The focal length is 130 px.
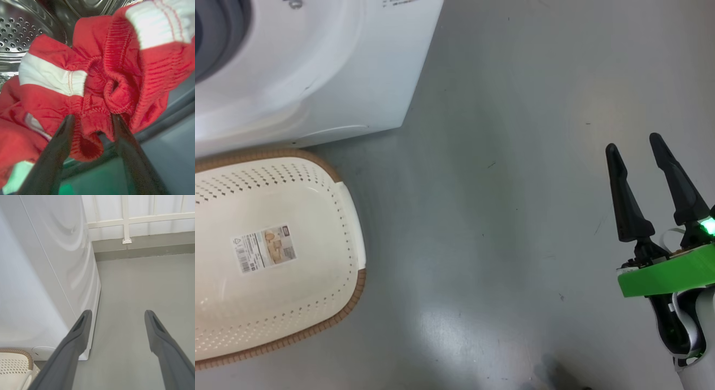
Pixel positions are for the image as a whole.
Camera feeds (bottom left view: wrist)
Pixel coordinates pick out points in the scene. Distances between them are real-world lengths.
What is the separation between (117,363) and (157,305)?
1.109 feet

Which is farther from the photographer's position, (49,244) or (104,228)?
(104,228)

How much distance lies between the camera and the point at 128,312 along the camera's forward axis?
62.8cm

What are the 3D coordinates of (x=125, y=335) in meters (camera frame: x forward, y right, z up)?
(0.531, 0.116, -0.177)

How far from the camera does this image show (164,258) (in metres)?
0.964

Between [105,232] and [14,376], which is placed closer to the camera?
[14,376]

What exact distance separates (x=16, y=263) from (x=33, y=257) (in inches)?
1.05

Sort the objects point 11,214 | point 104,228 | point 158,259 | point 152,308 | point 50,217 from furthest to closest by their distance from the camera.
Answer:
point 104,228 > point 158,259 > point 152,308 > point 50,217 > point 11,214

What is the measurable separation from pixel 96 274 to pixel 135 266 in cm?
36.7

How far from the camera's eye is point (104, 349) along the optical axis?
50.1 cm

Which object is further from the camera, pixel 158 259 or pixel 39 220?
pixel 158 259

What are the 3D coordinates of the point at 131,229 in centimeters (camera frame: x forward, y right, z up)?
(117.5, 29.9, 55.0)

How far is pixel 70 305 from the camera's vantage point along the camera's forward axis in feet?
1.181

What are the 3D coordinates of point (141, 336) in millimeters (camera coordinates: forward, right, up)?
(508, 174, -179)

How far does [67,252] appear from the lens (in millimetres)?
376

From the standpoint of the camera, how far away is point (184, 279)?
0.731 m

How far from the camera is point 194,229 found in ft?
3.605

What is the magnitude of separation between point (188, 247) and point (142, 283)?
51.3 cm

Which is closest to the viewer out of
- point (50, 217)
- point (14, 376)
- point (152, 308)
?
point (50, 217)

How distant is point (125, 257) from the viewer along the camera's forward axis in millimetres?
1059

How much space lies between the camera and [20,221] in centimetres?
21.7

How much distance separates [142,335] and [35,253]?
1.502 feet

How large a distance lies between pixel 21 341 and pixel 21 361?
0.282 feet
